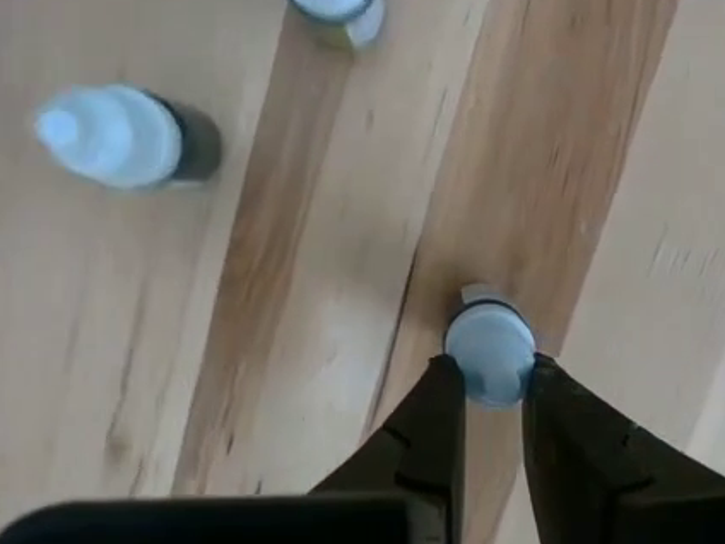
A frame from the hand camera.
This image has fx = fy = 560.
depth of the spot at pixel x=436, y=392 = 9 cm
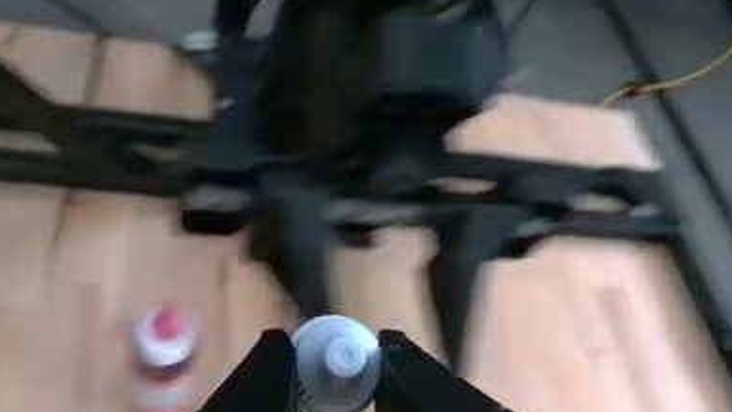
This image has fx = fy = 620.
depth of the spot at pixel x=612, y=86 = 235 cm
